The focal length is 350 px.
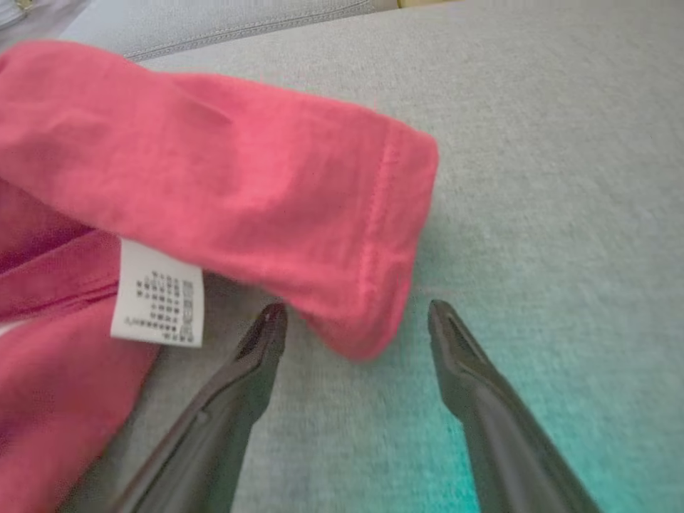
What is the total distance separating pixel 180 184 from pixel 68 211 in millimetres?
31

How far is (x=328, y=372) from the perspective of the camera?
11.2 centimetres

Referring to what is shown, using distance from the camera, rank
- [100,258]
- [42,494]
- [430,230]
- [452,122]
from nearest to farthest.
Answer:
[42,494], [100,258], [430,230], [452,122]

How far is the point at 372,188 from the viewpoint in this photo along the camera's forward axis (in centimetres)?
10.4

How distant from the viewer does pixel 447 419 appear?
0.10 meters

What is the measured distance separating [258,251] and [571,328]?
99 mm

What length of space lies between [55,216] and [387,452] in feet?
0.41

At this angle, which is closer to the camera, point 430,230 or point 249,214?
point 249,214

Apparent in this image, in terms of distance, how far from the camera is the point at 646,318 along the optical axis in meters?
0.11

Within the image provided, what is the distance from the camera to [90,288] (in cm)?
11.7

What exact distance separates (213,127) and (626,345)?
14.1cm

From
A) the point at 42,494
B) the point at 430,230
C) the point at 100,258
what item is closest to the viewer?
the point at 42,494

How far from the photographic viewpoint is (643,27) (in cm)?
22.1

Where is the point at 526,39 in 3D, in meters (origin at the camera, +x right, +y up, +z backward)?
(0.116, 0.136, -0.224)

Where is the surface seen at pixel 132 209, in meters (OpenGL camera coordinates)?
(-0.055, 0.012, -0.095)

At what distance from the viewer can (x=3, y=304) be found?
0.11m

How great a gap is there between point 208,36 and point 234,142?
46.9 centimetres

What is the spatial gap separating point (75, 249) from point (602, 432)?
0.555ft

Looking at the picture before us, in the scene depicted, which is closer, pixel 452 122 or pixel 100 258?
pixel 100 258

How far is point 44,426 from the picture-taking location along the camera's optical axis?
0.09m

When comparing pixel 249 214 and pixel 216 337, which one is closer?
pixel 249 214

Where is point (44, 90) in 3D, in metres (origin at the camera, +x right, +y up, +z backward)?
(-0.089, 0.050, -0.107)

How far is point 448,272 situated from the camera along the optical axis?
0.13m
